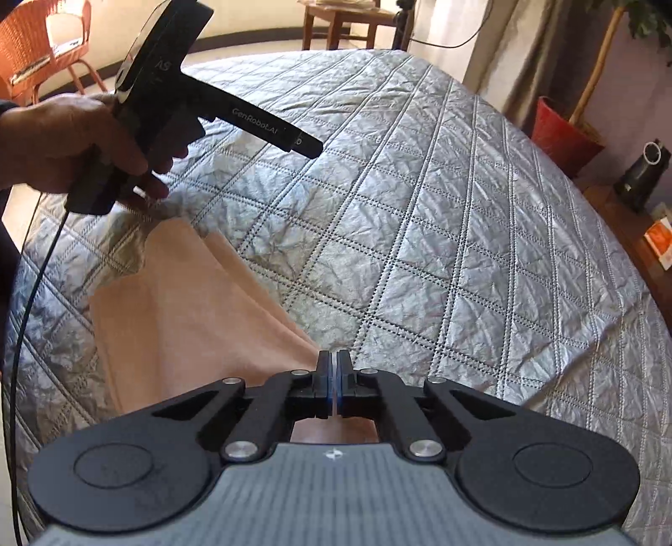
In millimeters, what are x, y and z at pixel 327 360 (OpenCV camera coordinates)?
(-2, 31, 123)

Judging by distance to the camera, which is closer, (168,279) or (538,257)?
(168,279)

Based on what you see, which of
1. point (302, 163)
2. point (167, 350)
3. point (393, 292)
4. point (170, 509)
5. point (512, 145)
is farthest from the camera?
point (512, 145)

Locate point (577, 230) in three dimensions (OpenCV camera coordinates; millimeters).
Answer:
(254, -55, 250)

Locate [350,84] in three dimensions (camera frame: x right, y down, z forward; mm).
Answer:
(21, -251, 337)

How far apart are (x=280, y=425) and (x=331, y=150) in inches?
9.23

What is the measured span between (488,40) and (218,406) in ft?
3.82

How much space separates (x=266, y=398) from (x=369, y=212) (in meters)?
0.17

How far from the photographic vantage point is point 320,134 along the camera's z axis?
265 millimetres

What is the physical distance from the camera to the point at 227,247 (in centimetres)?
18.6

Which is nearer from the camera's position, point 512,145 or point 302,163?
point 302,163

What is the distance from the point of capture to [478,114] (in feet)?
1.13

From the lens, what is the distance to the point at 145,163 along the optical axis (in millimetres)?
159

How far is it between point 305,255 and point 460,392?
0.13 m

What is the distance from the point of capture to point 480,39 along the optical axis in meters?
0.70

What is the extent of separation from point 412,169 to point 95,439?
0.27 m

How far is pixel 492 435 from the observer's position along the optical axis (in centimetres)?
5.9

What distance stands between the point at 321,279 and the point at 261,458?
0.14 meters

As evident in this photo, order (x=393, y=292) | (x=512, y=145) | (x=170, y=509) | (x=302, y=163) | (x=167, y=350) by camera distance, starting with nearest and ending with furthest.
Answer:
(x=170, y=509) < (x=167, y=350) < (x=393, y=292) < (x=302, y=163) < (x=512, y=145)

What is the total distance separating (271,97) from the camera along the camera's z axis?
0.982 ft

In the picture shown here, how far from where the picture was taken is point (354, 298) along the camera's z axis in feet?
0.60

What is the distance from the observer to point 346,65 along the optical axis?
37.8 cm

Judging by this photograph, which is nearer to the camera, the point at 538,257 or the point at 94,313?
the point at 94,313
